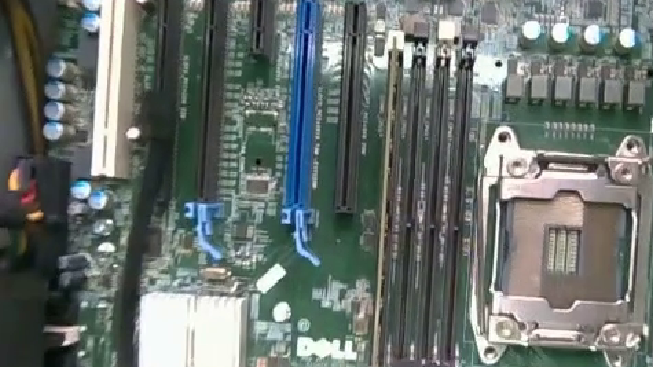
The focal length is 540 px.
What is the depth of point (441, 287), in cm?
23.7
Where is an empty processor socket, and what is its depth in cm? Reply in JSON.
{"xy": [558, 243], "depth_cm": 23.6}
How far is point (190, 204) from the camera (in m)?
0.227
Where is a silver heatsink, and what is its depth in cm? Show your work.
Position in the image: (195, 342)
Opposite edges: (140, 341), (246, 343)
Size in pixels = sqrt((246 - 140)^2 + (343 - 341)^2) = 106 px
Real size: about 4.6 cm
Distance = focal length * real size / size in pixels = 540 * 4.6 / 106 = 23.4 cm
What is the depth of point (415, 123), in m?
0.237
